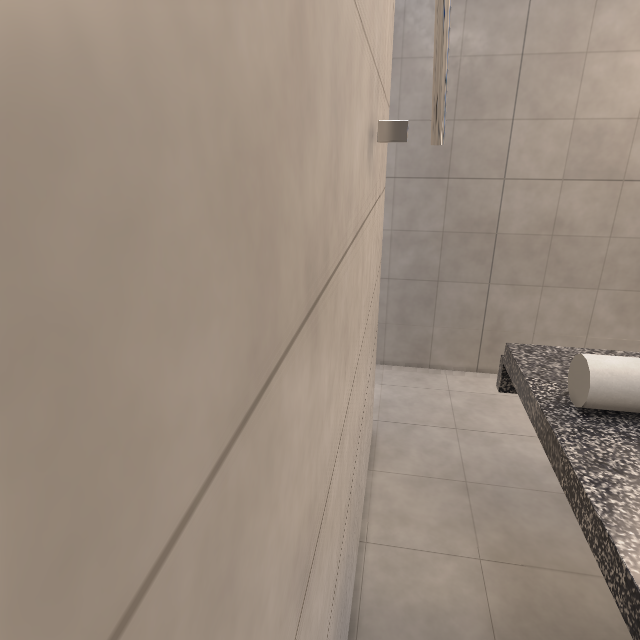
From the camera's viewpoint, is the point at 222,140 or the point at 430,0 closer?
the point at 222,140

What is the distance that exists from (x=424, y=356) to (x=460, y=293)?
47.7 centimetres

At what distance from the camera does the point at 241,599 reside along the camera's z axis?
24.1cm

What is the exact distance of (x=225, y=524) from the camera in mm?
208

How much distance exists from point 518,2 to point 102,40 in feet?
9.012

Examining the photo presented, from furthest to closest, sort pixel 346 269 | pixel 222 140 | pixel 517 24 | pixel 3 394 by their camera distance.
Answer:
pixel 517 24
pixel 346 269
pixel 222 140
pixel 3 394

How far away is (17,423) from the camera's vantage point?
87 millimetres

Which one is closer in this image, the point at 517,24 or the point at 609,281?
the point at 517,24

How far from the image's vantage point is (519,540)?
1625 mm

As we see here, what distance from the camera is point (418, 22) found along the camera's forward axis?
227.0 cm

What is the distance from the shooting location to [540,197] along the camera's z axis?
8.042 ft

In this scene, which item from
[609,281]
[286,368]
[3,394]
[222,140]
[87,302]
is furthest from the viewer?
[609,281]

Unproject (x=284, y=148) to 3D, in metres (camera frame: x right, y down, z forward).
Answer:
(-0.021, -0.103, 0.266)

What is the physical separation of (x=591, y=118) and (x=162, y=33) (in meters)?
2.765

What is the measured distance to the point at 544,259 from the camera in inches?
100.78

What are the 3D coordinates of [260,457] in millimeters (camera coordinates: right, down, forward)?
(-35, 81, 259)

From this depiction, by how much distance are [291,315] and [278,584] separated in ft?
0.660

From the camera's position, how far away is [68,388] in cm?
10.0

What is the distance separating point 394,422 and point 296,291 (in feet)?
6.985

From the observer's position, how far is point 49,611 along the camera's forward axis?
3.90 inches

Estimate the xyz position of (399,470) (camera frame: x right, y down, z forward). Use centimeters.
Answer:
(35.6, 67.5, 198.1)

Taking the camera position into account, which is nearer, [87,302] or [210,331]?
[87,302]

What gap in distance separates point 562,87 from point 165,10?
2.717 metres
